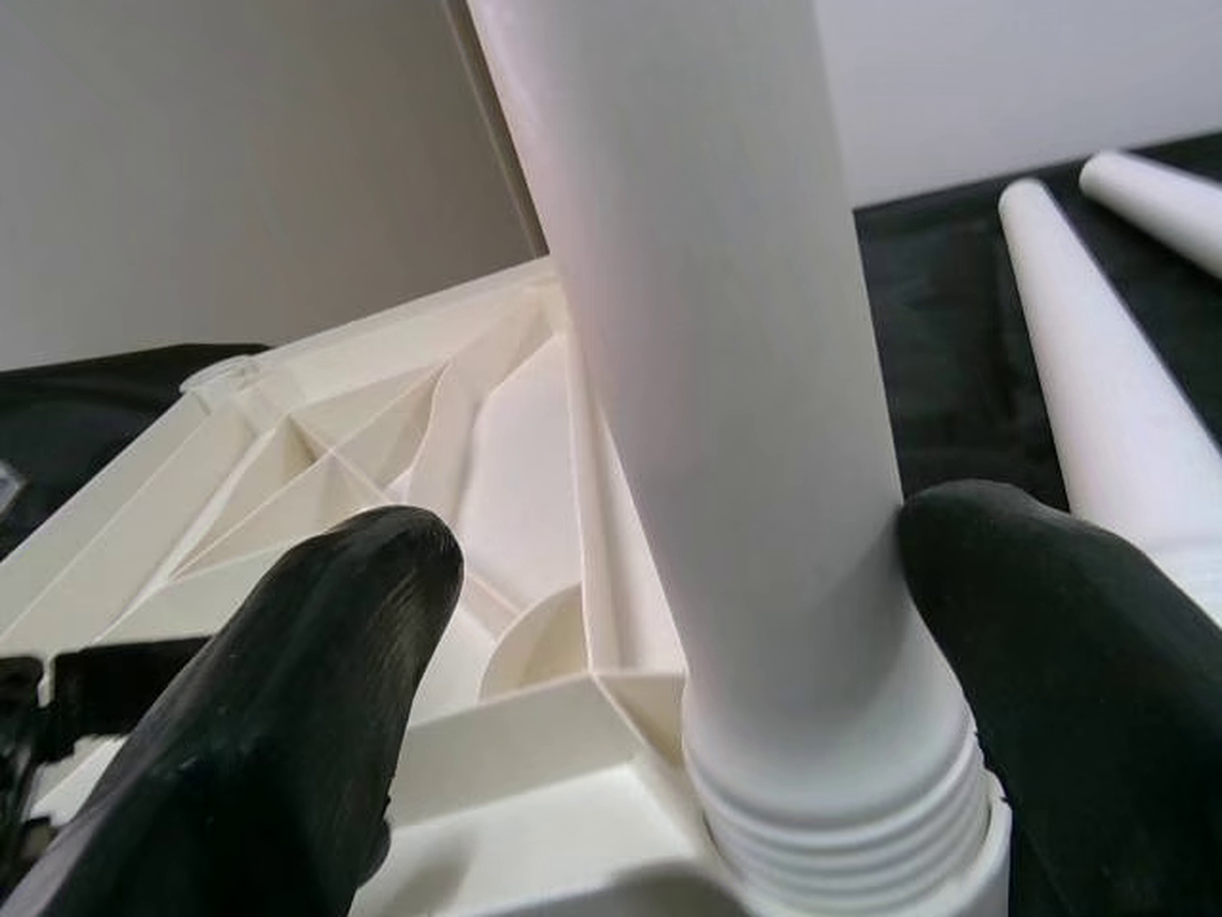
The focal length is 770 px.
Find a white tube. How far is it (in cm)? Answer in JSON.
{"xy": [673, 123], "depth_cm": 7.4}
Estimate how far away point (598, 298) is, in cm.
8.4
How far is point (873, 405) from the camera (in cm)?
9.3
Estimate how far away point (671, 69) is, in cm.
7.3
